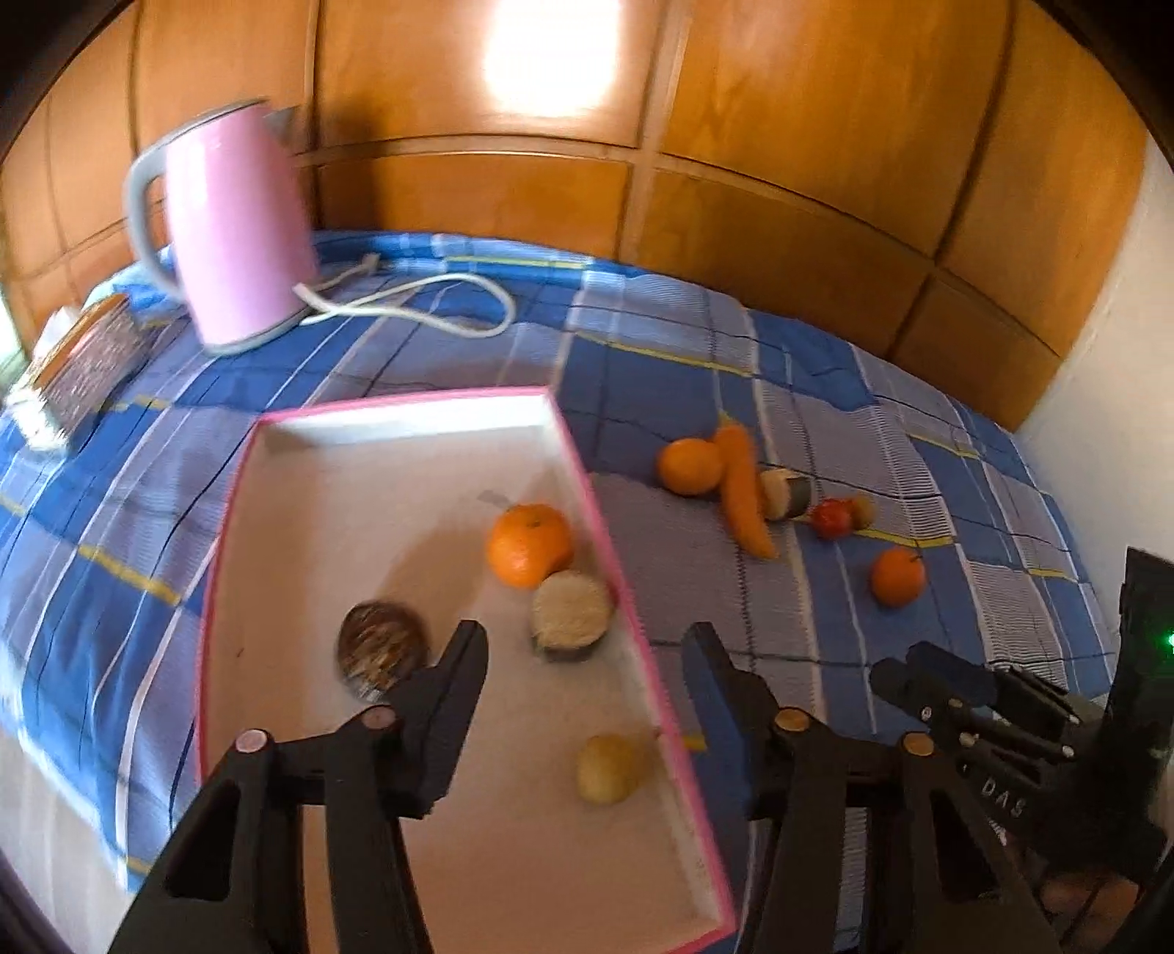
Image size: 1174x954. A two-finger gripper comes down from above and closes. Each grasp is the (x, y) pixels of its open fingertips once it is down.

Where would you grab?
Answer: [[846, 550], [930, 605]]

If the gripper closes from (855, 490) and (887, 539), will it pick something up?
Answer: No

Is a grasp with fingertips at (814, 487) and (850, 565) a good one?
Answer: Yes

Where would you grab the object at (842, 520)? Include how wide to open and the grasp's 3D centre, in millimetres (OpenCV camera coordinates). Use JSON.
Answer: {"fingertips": [[817, 492], [859, 550]], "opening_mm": 53, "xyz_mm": [178, 6, 280]}

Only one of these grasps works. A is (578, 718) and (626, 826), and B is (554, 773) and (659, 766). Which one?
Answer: A

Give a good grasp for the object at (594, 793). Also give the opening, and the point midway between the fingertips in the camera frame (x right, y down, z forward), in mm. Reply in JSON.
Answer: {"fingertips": [[593, 710], [616, 834]], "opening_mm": 56, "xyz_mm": [9, 106, 162]}

